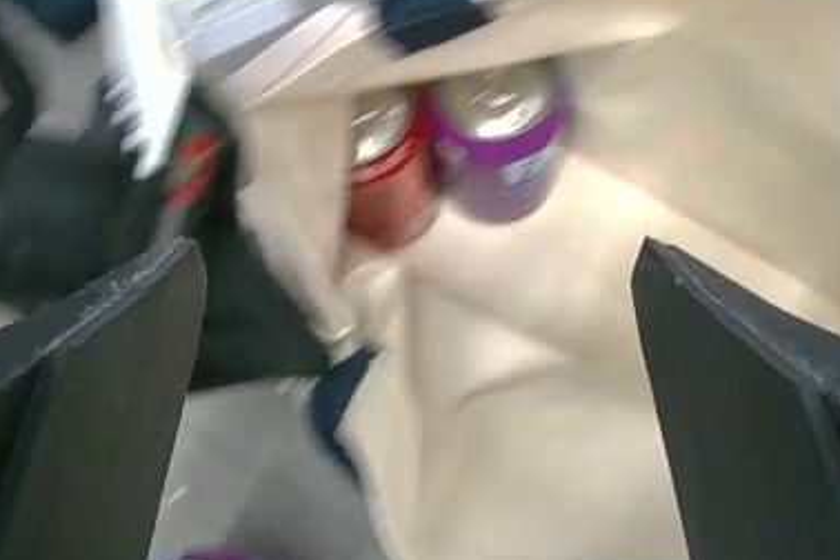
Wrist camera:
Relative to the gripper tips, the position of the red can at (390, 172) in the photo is higher.
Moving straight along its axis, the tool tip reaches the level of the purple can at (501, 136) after 0.165 meters.
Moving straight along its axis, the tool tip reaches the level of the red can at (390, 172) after 0.168 meters.
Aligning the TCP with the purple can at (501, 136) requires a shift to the right.
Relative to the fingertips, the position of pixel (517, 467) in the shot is lower.
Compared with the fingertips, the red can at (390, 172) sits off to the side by 0.015 meters left.
